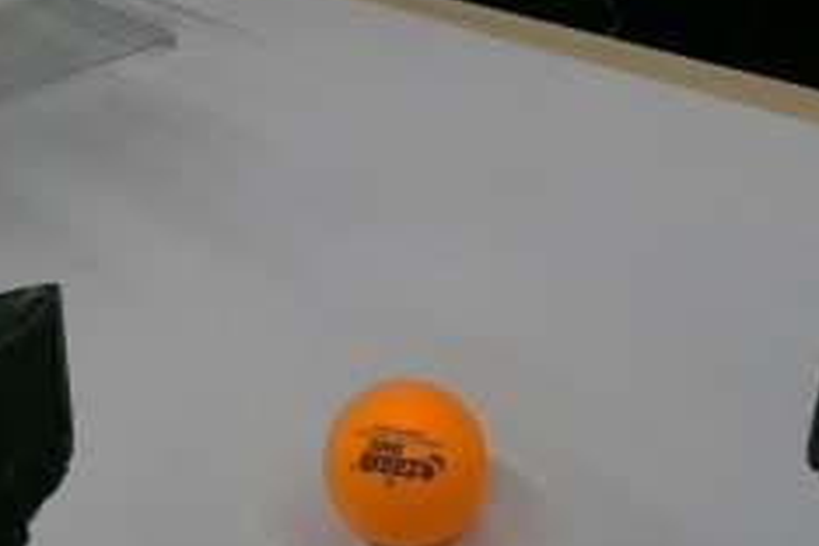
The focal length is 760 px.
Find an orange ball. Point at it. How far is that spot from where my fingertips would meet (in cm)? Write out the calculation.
Where the fingertips would meet: at (423, 296), depth ~ 11.2 cm
Orange ball: at (404, 449), depth ~ 16.9 cm
Forward = object depth - fingertip depth = 16.9 - 11.2 = 5.7 cm
Right of the fingertips ~ 0.0 cm
Down from the fingertips ~ 3.7 cm
Distance = sqrt(forward**2 + right**2 + down**2) = sqrt(5.7**2 + 0.0**2 + 3.7**2) = 6.8 cm
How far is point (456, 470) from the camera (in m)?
0.17
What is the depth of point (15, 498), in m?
0.08
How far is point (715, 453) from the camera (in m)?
0.21
